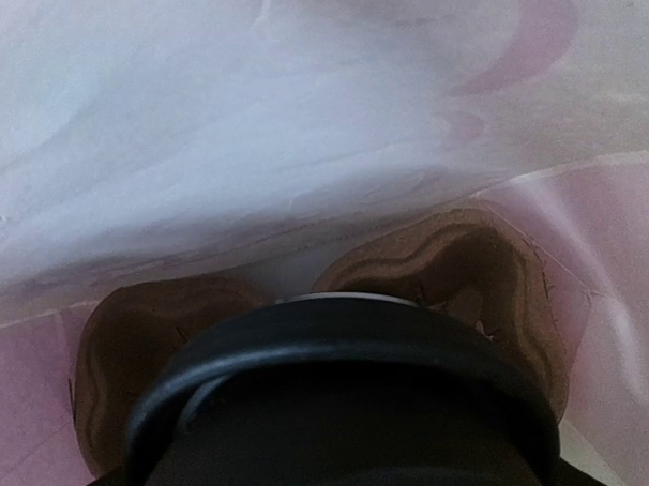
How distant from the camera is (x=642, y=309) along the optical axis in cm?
14.9

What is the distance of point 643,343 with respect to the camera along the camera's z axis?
0.480ft

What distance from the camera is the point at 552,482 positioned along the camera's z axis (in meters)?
0.05

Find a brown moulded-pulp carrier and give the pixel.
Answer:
(457, 276)

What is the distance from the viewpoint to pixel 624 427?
14.5 centimetres

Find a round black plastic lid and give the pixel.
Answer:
(340, 405)

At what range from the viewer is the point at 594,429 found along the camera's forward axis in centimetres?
14.8

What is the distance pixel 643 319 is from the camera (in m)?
0.15

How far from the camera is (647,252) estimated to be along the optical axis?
15.0 centimetres
